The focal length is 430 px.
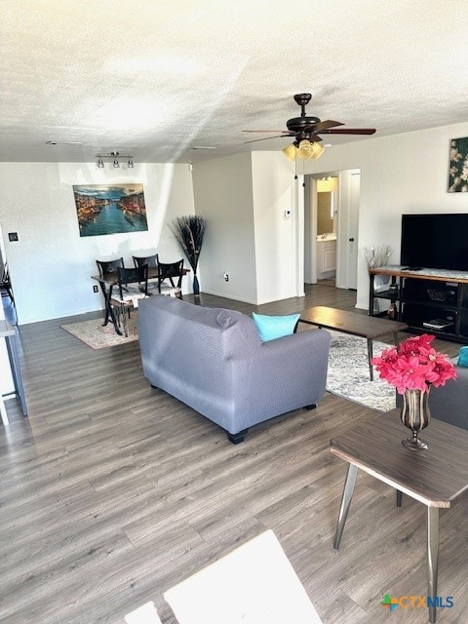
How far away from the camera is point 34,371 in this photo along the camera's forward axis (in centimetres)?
465

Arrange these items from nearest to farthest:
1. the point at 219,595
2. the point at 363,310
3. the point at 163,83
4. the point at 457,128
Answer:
the point at 219,595 < the point at 163,83 < the point at 457,128 < the point at 363,310

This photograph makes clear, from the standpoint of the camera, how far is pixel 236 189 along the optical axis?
700 cm

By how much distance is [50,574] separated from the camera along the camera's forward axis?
2.00 meters

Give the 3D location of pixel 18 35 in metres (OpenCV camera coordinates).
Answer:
(-0.98, -1.26, 1.95)

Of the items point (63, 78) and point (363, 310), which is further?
point (363, 310)

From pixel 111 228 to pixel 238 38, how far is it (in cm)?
563

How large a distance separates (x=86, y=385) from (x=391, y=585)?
10.6ft

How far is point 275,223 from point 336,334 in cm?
249

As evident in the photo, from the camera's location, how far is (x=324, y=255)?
29.3 feet

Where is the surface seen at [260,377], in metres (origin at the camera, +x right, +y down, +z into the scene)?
(0.19, 0.46, 2.96)

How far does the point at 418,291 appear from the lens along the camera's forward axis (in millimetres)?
5367

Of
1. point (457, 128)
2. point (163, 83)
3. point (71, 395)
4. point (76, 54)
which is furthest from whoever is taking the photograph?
point (457, 128)

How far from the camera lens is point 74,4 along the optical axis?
1.70 m

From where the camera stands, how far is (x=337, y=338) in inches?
203

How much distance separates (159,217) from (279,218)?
7.40 ft

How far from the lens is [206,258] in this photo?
8180 mm

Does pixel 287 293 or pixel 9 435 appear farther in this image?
pixel 287 293

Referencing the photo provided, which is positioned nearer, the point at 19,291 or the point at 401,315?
the point at 401,315

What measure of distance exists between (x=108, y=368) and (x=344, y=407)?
2.55 meters

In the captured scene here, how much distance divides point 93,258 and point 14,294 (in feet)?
4.46

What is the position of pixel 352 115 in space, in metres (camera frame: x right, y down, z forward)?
(1.15, -1.91, 4.15)

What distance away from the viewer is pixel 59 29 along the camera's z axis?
6.30 ft
